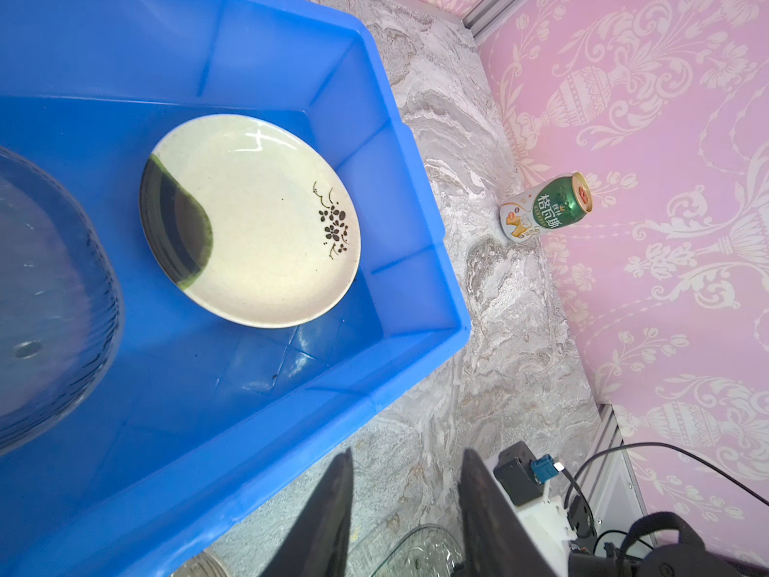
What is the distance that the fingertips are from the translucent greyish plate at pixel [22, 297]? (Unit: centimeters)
20.7
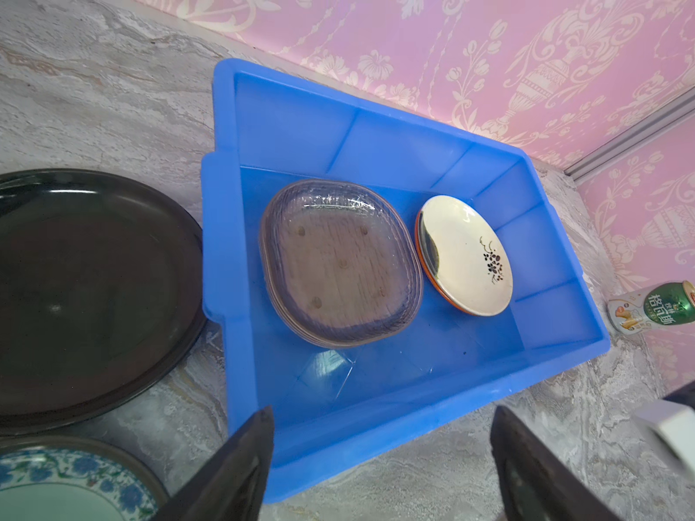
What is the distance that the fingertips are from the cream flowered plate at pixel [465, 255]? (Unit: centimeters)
30.7
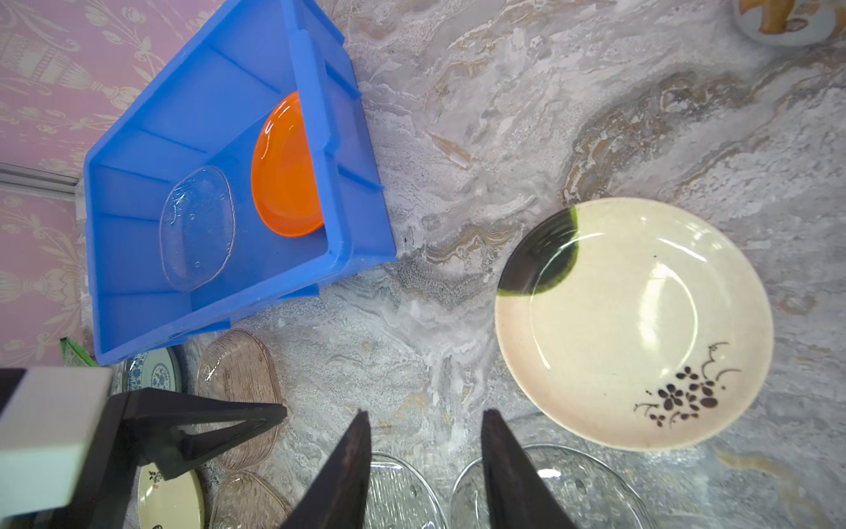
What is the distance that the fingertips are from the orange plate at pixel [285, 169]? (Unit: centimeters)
32.1
